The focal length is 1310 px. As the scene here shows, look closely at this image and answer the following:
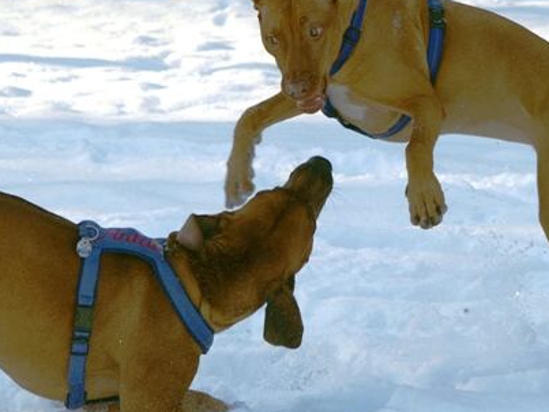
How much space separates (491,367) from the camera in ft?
16.5

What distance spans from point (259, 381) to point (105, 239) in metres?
1.01

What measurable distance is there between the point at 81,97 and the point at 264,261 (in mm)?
5054

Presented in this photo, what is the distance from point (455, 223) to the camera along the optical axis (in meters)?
6.58

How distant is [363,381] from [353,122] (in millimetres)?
1106

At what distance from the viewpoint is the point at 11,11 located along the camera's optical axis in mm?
12081

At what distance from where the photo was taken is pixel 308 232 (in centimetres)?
435

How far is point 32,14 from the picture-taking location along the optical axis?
39.4ft

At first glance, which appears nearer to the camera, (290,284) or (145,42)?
(290,284)

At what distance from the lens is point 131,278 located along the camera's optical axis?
4.29m

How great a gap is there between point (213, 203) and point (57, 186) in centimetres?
80

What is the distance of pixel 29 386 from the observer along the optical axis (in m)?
4.34

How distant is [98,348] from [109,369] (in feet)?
0.31

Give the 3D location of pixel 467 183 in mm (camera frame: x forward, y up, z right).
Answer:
(7237, 124, 1072)

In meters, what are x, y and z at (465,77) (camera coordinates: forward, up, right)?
(5.13, 0.51, 0.75)

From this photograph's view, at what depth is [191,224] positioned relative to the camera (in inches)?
169

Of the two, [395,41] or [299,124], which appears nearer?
[395,41]

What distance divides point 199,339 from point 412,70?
1.42 m

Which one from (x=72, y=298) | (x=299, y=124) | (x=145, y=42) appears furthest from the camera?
(x=145, y=42)

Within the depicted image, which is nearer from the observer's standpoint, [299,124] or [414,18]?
[414,18]

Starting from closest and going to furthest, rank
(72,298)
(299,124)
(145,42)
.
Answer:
(72,298)
(299,124)
(145,42)

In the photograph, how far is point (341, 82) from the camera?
499cm

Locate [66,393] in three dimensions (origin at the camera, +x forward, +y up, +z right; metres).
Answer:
(4.35, -0.62, -0.69)
